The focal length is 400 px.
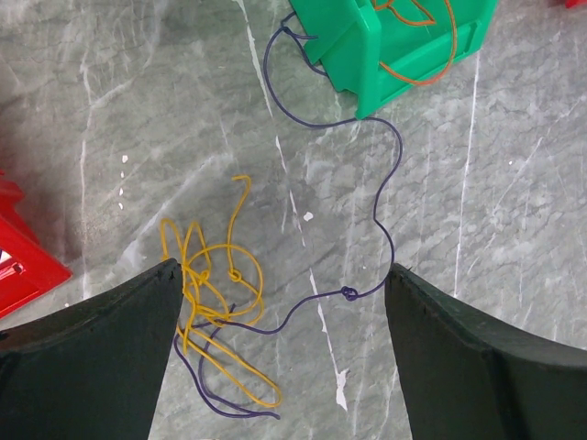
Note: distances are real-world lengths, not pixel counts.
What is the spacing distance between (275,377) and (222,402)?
4.0 centimetres

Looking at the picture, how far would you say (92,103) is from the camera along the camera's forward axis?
0.243 metres

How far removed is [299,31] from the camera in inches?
11.27

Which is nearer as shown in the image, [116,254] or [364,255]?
[116,254]

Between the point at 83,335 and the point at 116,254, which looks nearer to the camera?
the point at 83,335

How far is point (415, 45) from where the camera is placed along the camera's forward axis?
265 mm

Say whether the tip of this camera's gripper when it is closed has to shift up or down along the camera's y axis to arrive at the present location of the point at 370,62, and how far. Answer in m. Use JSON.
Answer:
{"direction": "up", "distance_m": 0.110}

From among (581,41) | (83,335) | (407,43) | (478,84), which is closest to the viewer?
(83,335)

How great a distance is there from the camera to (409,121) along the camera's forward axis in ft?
1.044

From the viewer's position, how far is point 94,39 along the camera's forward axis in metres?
0.243

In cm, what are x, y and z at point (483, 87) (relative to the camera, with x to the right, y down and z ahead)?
(16.7, -11.6, 34.3)

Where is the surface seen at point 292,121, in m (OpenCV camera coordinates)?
(-0.001, -0.071, 0.285)

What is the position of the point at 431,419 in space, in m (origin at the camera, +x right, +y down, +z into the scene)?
(0.034, 0.049, 0.095)

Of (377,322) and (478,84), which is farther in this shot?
(478,84)

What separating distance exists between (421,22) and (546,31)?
0.576 ft

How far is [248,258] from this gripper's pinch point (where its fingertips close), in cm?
12.9

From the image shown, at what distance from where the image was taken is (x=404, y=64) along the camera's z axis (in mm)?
257

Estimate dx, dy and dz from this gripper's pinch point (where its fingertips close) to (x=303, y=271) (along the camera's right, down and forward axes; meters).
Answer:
(0.011, 0.019, 0.139)

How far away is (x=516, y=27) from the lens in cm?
35.6

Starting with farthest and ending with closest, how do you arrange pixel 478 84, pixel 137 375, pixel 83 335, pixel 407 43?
1. pixel 478 84
2. pixel 407 43
3. pixel 137 375
4. pixel 83 335

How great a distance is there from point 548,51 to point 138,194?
0.389 m

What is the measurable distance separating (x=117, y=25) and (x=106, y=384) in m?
0.233

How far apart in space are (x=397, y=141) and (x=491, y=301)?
0.548 feet

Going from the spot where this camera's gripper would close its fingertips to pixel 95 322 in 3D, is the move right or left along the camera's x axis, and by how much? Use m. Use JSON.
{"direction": "left", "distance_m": 0.040}

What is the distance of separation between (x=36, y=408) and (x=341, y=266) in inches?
9.66

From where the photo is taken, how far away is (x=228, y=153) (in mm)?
270

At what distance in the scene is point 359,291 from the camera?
11.97 inches
